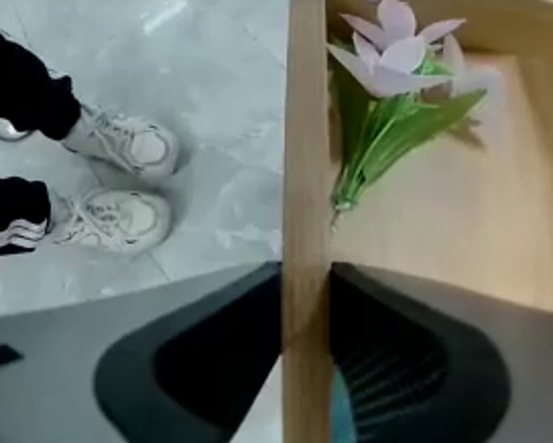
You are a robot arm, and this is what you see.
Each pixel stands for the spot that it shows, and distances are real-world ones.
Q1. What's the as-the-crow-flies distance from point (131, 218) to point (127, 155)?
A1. About 3.9 inches apart.

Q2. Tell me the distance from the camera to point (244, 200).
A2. I'd estimate 21.2 inches.

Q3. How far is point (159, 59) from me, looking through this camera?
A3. Roughly 21.5 inches from the viewpoint.

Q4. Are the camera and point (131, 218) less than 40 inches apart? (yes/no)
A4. Yes.

